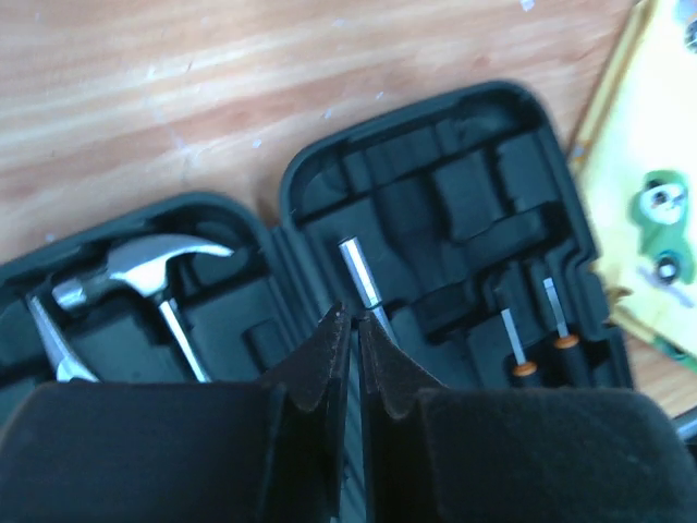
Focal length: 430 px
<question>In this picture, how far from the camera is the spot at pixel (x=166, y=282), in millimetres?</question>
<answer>185</answer>
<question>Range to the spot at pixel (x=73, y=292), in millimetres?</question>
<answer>175</answer>
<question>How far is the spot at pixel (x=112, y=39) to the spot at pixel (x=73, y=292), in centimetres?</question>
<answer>11.6</answer>
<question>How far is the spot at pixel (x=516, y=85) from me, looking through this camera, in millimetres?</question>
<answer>202</answer>
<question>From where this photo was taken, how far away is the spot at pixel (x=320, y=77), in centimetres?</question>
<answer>21.5</answer>
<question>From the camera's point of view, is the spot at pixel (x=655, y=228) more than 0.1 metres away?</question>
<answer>Yes</answer>
